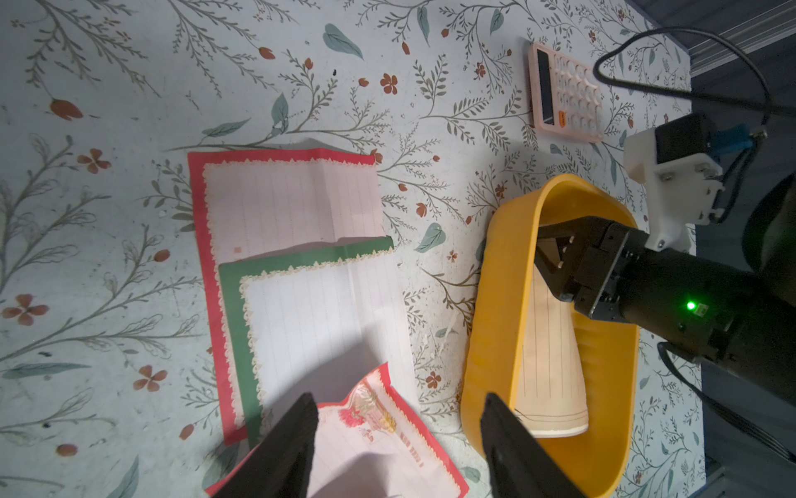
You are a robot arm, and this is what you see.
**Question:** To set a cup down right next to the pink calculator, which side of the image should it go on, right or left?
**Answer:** right

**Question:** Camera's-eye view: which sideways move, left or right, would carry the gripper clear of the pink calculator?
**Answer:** left

